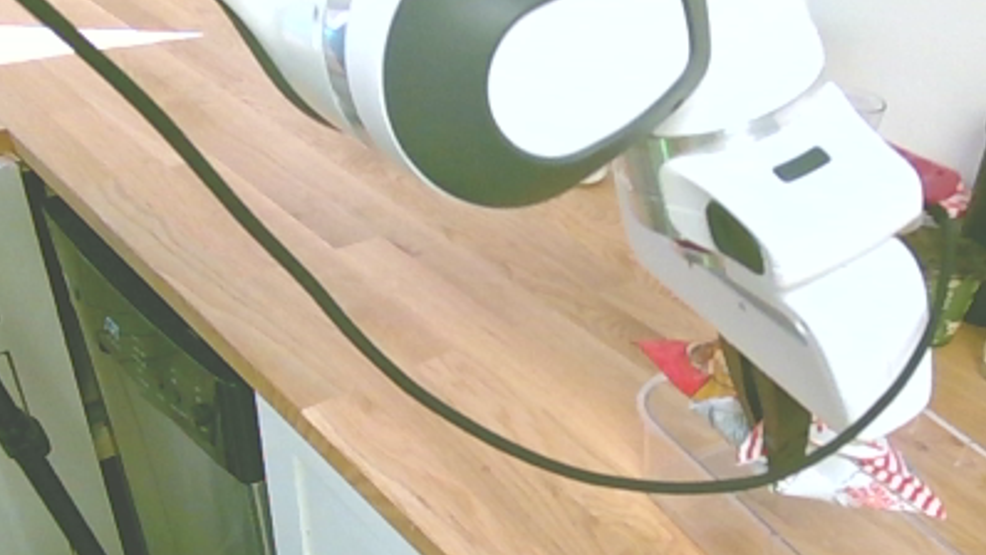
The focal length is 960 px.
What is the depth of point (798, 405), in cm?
47.2
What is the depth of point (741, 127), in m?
0.35
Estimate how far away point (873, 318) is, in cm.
34.6
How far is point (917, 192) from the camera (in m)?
0.34
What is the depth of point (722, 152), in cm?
35.1
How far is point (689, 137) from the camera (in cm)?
35.0
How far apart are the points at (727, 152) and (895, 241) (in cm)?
6.9
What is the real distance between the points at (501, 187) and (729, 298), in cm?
15.6
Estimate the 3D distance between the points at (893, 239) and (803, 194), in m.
0.04
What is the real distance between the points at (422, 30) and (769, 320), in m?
0.19
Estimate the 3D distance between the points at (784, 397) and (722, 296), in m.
0.06
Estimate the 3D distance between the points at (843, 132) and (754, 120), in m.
0.03
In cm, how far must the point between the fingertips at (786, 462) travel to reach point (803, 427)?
3.4
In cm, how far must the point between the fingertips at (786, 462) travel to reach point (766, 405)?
5.9
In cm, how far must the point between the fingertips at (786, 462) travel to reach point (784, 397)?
6.4
